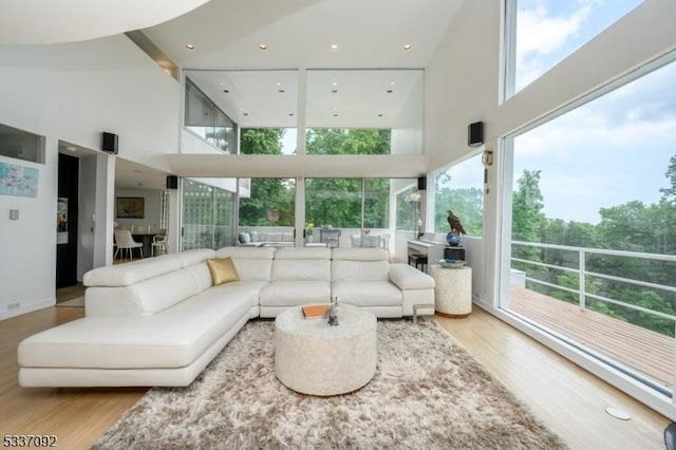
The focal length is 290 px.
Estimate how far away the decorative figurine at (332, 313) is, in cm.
230.7
